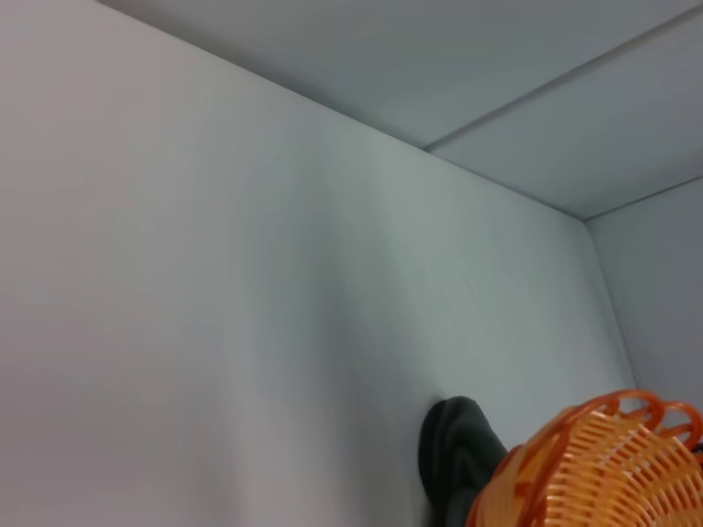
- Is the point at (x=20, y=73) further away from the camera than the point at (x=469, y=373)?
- No.
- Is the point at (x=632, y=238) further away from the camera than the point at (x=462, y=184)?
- Yes.
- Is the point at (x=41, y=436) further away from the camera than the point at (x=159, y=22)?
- No.
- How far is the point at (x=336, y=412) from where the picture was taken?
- 42.9 centimeters.
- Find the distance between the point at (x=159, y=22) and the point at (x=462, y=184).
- 32.5 centimeters.
